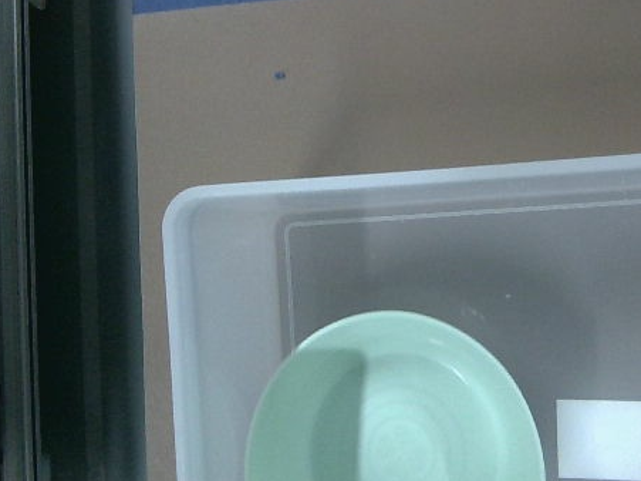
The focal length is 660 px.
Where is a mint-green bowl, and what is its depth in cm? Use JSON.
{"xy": [391, 410], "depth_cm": 28.8}
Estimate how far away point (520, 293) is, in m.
0.31
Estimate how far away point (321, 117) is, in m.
0.33
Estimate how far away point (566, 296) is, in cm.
30.6
